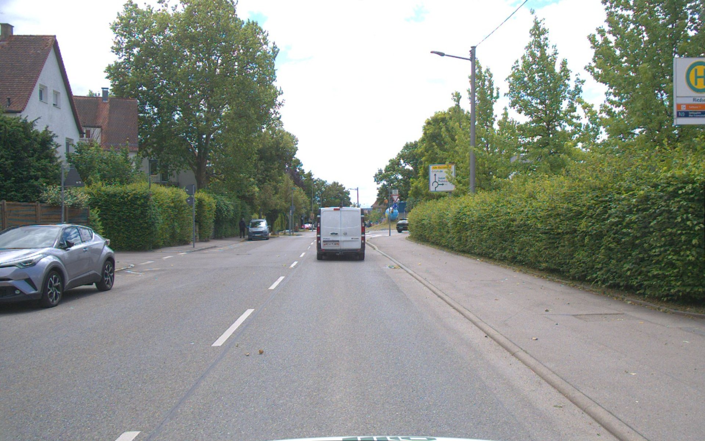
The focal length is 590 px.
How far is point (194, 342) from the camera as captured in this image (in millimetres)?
7410

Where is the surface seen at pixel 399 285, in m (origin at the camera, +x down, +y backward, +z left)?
(1.50, -13.64, -0.95)

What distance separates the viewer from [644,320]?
27.0 ft

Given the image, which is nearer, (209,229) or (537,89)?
(537,89)

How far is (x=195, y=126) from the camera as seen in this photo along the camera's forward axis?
57.7m

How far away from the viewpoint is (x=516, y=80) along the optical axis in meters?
22.2

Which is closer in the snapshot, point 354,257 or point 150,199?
point 354,257

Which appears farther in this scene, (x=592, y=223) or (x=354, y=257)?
(x=354, y=257)

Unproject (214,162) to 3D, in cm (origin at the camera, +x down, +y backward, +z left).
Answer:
(-557, -6376, 1544)

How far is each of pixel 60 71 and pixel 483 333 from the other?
35.6 meters

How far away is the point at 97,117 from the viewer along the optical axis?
50978mm

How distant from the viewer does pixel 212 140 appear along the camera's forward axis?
60.1 m

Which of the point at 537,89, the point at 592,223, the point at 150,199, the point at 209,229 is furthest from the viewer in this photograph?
the point at 209,229

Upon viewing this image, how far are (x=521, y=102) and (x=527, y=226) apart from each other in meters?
6.63

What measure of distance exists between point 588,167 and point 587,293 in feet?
10.1

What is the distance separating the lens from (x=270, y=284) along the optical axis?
13.6 m

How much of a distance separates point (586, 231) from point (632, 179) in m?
1.99

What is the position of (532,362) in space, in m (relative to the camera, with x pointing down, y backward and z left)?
(1.46, -6.26, -1.85)

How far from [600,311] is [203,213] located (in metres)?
35.4

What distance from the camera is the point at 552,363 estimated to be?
618 cm

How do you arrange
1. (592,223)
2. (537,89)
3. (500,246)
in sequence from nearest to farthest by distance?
(592,223), (500,246), (537,89)

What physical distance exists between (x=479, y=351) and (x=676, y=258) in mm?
4106

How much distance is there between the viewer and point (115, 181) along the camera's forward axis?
3612cm
